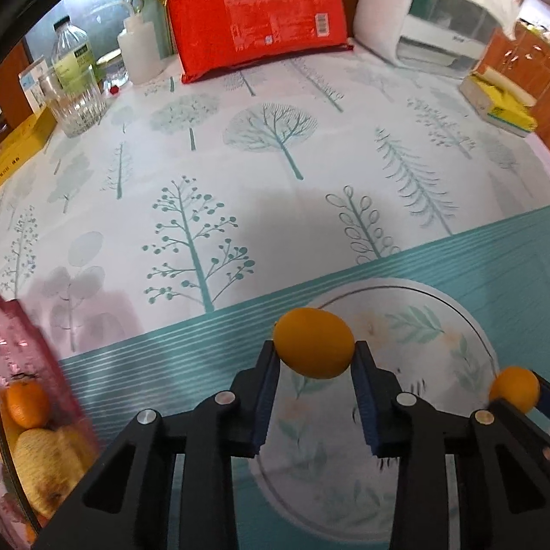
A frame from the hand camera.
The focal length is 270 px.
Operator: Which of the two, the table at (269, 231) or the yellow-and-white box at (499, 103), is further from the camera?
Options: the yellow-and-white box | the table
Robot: the yellow-and-white box
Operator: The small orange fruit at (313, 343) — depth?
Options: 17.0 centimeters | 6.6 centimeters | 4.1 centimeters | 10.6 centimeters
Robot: 10.6 centimeters
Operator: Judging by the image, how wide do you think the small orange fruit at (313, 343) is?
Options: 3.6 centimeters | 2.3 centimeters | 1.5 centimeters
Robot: 3.6 centimeters
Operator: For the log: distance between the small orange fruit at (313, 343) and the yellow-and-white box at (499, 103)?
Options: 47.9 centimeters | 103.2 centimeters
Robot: 47.9 centimeters
